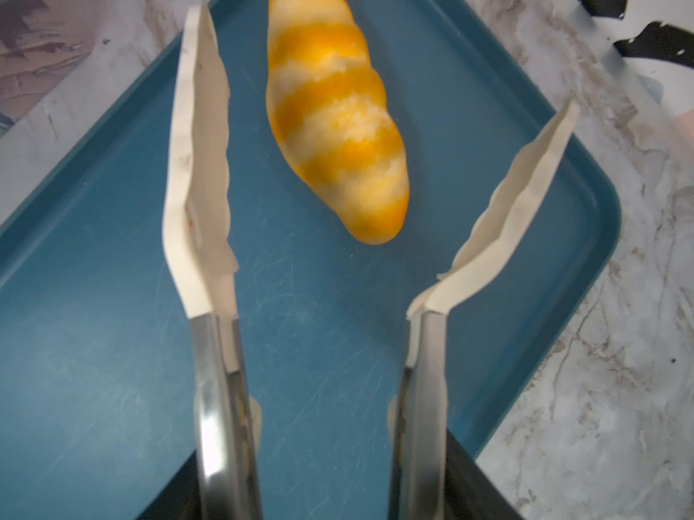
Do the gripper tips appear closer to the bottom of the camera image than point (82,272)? yes
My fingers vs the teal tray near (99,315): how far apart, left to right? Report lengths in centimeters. left by 11.6
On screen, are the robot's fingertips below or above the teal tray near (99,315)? below
